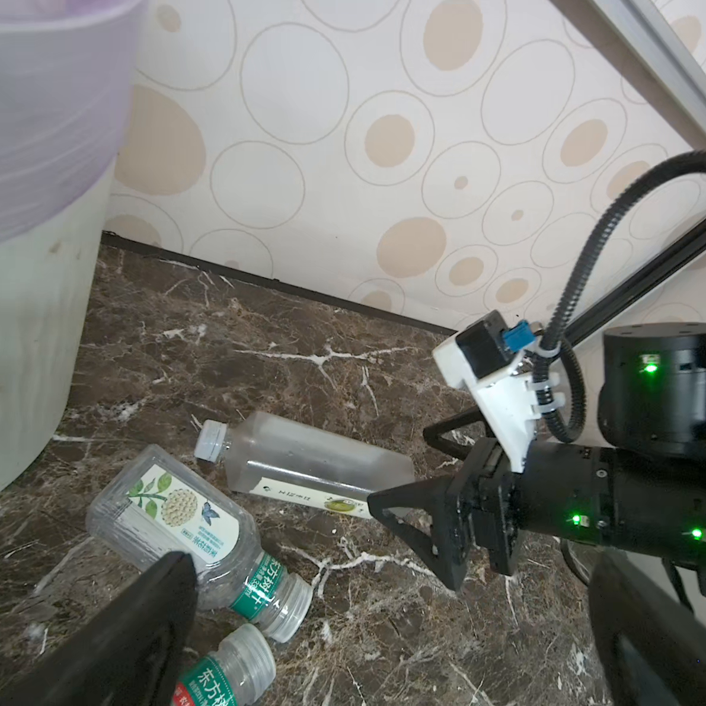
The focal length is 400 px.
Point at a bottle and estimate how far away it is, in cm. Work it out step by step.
Location: (159, 511)
Edges: (111, 481), (303, 618)
Span in pixels = √((303 − 111)² + (618 − 481)²) = 236 px
Physical span ≈ 16.0 cm
Distance from the camera = focal length × physical span ÷ span in pixels = 400 × 16.0 ÷ 236 = 27.1 cm
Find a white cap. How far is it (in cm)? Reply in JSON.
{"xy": [211, 440], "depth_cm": 32.8}
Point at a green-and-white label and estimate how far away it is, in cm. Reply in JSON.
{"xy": [262, 583], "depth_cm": 28.6}
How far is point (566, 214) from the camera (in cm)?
59.0
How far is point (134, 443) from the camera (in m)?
0.333
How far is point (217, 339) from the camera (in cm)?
43.2
